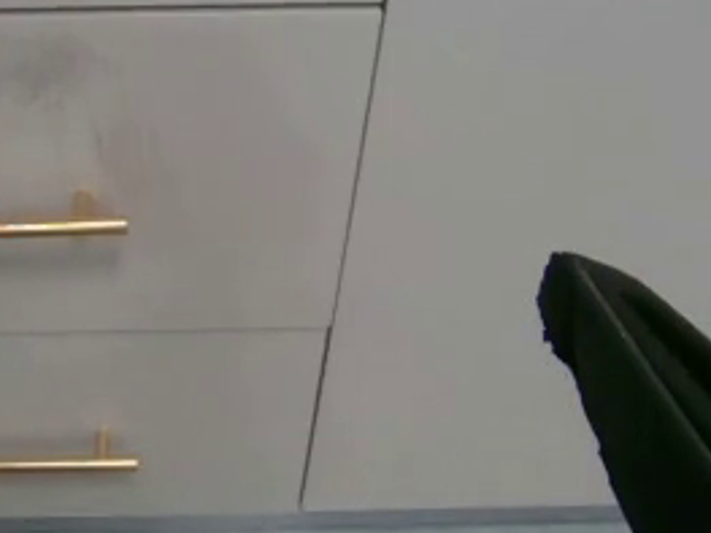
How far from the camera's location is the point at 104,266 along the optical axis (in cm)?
50.0

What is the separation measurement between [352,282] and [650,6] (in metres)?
0.21

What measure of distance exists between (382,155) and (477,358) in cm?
19.3

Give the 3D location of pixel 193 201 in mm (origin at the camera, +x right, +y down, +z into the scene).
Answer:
(-90, -36, 483)

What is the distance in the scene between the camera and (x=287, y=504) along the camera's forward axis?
0.71 m

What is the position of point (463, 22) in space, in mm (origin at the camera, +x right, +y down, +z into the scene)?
(48, -117, 450)

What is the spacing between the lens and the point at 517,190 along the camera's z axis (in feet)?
1.74

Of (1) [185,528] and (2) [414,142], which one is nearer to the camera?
(2) [414,142]

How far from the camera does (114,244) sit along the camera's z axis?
1.611 feet

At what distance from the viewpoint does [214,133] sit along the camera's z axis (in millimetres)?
457

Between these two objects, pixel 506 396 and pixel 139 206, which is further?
pixel 506 396

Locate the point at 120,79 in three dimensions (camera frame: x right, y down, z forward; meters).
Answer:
(-0.115, -0.092, 0.422)

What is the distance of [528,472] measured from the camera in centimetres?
74.4

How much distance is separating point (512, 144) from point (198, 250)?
18.0 centimetres

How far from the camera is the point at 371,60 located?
45.0 centimetres

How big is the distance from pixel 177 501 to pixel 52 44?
0.41 meters

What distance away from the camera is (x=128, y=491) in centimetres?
66.9

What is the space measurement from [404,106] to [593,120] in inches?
4.09

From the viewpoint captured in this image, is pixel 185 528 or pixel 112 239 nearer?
pixel 112 239

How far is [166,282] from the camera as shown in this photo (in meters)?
0.52
